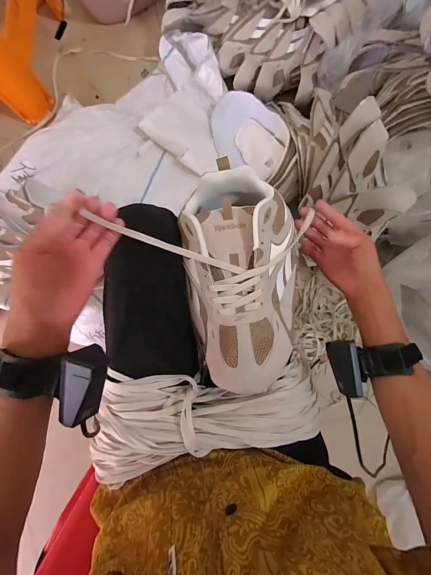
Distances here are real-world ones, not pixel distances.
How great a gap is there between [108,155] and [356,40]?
592 millimetres

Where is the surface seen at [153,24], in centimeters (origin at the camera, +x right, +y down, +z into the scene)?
(-17.3, -73.4, 78.8)

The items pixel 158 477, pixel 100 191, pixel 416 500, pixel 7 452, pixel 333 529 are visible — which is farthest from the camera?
pixel 100 191

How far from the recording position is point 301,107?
0.660m

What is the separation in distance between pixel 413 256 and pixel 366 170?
0.192 metres

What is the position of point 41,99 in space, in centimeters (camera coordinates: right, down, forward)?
(-45.7, -49.5, 74.2)

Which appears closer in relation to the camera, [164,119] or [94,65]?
[164,119]

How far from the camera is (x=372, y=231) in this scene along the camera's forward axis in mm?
595

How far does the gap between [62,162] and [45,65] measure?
361mm

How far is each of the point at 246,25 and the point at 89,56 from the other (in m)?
0.439

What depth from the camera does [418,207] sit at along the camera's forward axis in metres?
0.653

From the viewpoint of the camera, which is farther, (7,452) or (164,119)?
(164,119)

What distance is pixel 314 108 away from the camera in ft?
1.931

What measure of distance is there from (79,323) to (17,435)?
44.7 centimetres

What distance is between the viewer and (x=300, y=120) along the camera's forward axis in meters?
0.608

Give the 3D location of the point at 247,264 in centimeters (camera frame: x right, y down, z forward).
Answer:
(3.7, -2.7, 33.4)

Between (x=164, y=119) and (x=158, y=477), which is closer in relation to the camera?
(x=158, y=477)

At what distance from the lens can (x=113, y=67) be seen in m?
0.781

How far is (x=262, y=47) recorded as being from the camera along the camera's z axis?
2.140ft

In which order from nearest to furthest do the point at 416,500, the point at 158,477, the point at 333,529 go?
1. the point at 333,529
2. the point at 416,500
3. the point at 158,477

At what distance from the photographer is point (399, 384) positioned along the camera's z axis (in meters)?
0.320

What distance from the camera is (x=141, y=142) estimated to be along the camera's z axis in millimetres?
696

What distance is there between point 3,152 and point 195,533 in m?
0.965
